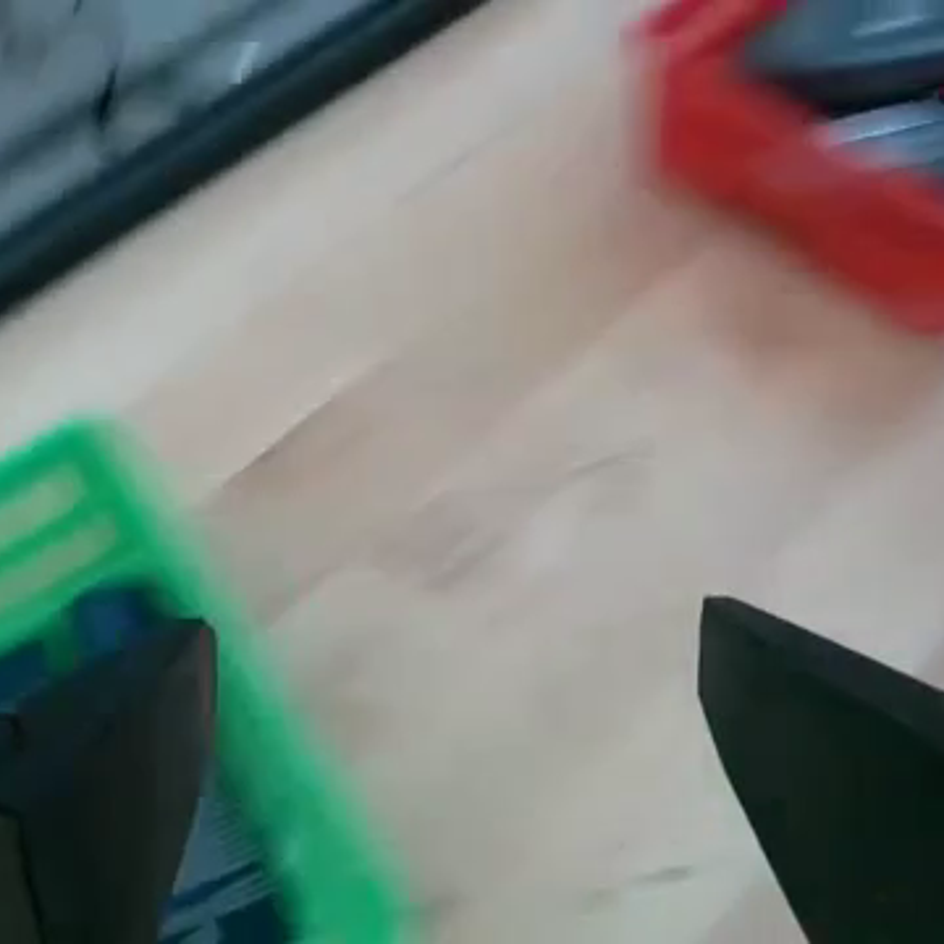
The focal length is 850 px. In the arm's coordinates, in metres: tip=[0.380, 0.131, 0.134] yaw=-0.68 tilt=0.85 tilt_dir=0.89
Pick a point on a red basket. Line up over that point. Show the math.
Red basket: at (934, 253)
Going straight down, the gripper lands at: (412, 800)
Error right in the picture ≈ 0.170 m
Error up in the picture ≈ 0.158 m
Picture right, in the arm's axes = (cos(yaw), sin(yaw)) = (cos(-0.68), sin(-0.68)) = (0.778, -0.629)
Picture up, in the arm's axes = (-sin(yaw), cos(yaw)) = (0.629, 0.778)
Move = error right · picture right + error up · picture up = 0.170 · (0.778, -0.629) + 0.158 · (0.629, 0.778) = (0.232, 0.016) m
Goal = tip + move = (0.380, 0.131) + (0.232, 0.016) = (0.612, 0.147) m
Distance to move = √(0.232² + 0.016²) = 0.233 m
Lined up before moving (within 0.02 m)? 0.233 ≥ 0.02, so no
